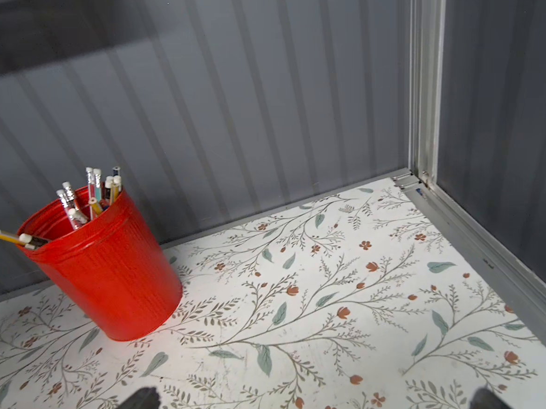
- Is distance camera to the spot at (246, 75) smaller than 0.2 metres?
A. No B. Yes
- A
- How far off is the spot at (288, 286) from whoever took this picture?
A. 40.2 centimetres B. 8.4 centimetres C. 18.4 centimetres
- A
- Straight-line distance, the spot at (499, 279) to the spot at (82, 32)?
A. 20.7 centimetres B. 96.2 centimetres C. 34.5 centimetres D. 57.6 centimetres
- D
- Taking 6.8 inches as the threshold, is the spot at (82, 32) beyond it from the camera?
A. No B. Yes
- B
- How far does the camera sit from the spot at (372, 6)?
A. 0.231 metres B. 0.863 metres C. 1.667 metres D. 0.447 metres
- D
